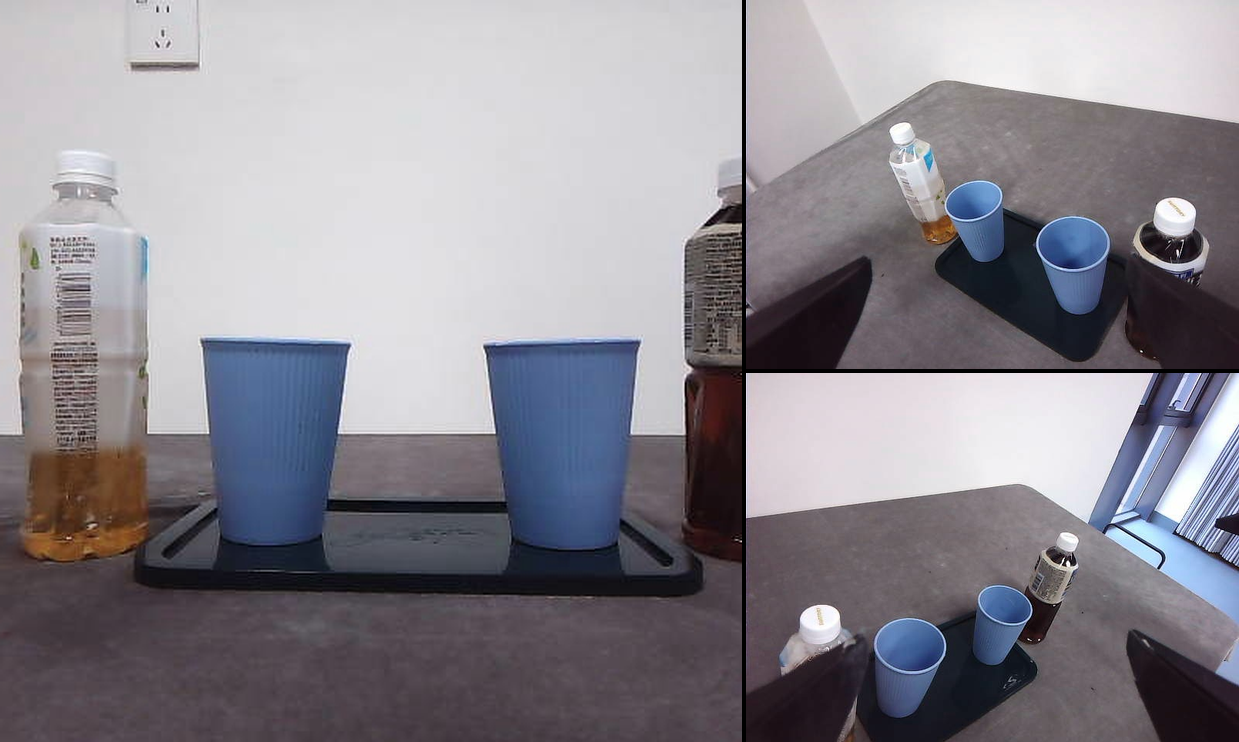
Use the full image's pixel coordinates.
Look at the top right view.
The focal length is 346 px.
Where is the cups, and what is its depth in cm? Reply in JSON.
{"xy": [976, 219], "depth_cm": 46.2}
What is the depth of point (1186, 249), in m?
0.29
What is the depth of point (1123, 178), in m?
0.63
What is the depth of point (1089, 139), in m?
0.74
